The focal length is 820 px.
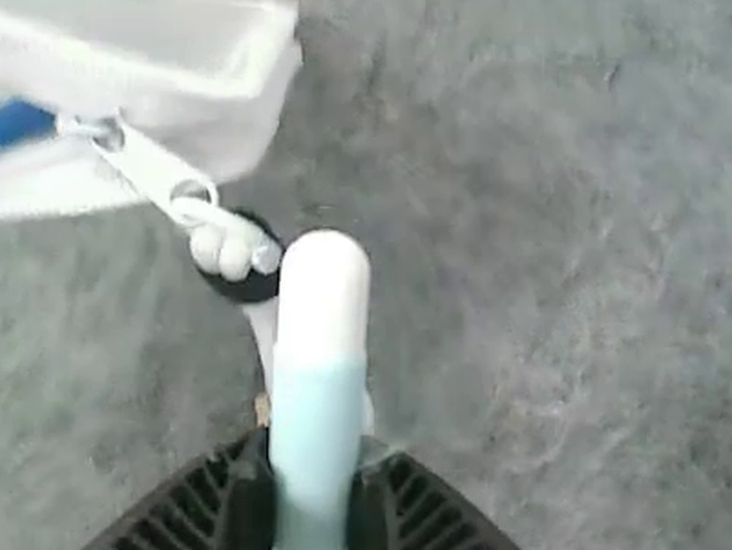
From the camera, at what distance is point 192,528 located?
0.359 ft

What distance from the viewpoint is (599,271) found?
12.21 inches

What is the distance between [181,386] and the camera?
12.20 inches

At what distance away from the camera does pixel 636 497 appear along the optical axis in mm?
282

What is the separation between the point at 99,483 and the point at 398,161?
0.553 ft

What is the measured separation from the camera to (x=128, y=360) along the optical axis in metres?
0.31

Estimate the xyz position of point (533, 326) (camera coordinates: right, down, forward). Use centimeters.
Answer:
(6.3, 1.9, 30.5)

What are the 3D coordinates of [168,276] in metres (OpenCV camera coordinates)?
(-0.077, 0.001, 0.324)

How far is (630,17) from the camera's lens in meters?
0.34

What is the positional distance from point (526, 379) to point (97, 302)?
0.551 ft

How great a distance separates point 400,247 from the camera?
320mm

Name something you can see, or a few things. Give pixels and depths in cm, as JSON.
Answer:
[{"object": "pale pen", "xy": [316, 346], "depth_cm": 12.3}]

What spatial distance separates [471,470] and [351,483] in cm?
16.9

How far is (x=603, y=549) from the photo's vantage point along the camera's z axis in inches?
10.93
